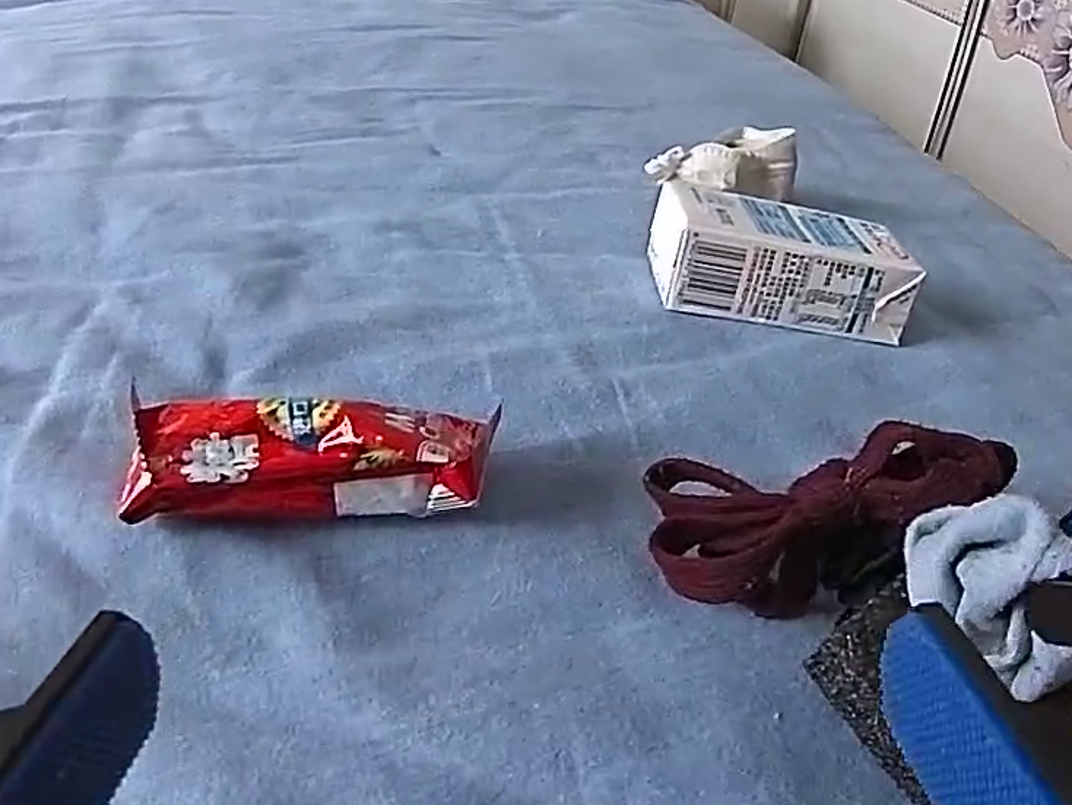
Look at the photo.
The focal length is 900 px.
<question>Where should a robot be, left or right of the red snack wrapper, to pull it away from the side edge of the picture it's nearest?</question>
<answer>Right.</answer>
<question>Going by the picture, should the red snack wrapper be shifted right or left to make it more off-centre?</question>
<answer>Left.</answer>
